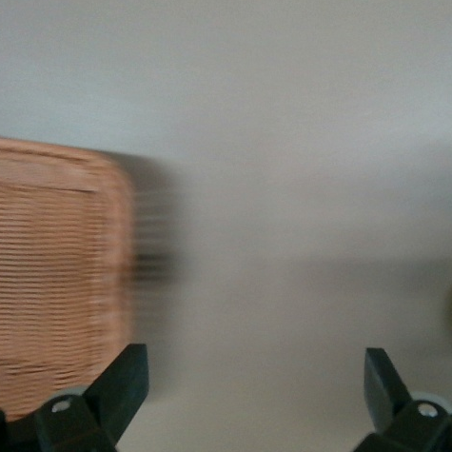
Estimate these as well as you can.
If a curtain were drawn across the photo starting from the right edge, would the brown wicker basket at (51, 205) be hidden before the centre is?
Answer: no
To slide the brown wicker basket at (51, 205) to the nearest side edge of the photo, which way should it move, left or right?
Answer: left
